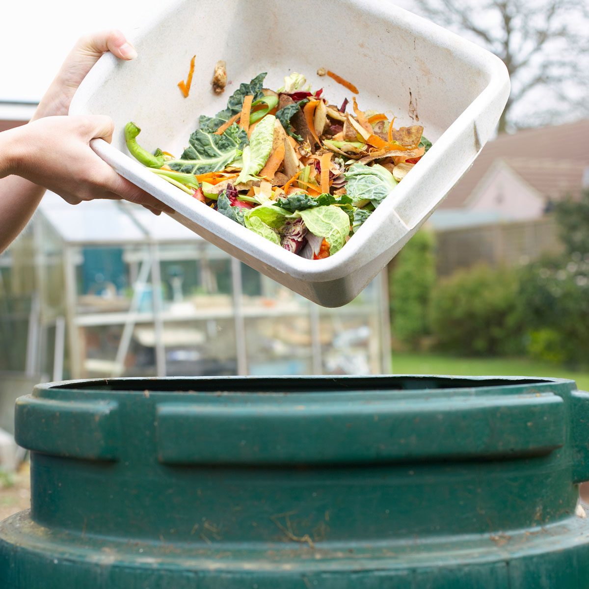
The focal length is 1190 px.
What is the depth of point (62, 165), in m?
1.066
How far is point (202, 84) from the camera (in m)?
1.260
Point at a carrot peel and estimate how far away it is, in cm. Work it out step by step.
Pixel: (309, 118)
Edges: (308, 102), (319, 144)
Size in the image = √((319 - 308)² + (144 - 102)²) = 43 px
True size ≈ 4.4 cm
Depth = focal length · true size / size in the image = 1190 · 4.4 / 43 = 121.8 cm
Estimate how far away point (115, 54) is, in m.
1.140
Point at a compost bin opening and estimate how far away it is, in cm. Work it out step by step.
Pixel: (295, 383)
Edges: (55, 386), (550, 379)
Size in the image = √((550 - 55)² + (386 - 379)²) = 495 px
True size ≈ 48.5 cm
Depth = focal length · true size / size in the image = 1190 · 48.5 / 495 = 116.6 cm
